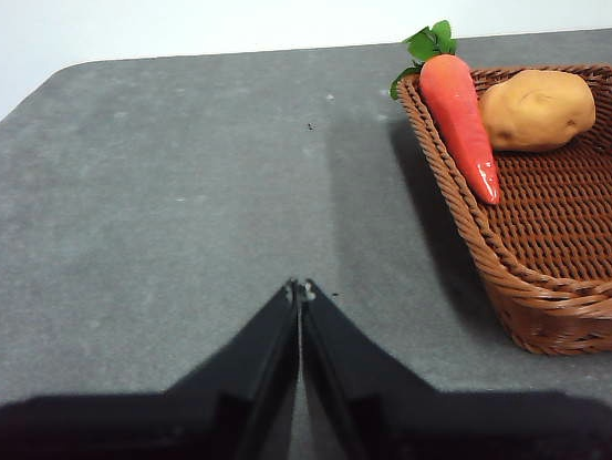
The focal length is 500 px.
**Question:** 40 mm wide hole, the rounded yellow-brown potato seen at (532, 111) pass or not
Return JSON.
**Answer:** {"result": false}

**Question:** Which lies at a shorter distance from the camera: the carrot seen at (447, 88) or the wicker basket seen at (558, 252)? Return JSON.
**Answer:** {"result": "wicker basket"}

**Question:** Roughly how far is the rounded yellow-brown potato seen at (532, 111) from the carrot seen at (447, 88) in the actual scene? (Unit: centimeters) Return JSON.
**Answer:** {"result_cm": 6.4}

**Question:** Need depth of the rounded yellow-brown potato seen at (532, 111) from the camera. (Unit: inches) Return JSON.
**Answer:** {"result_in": 14.8}

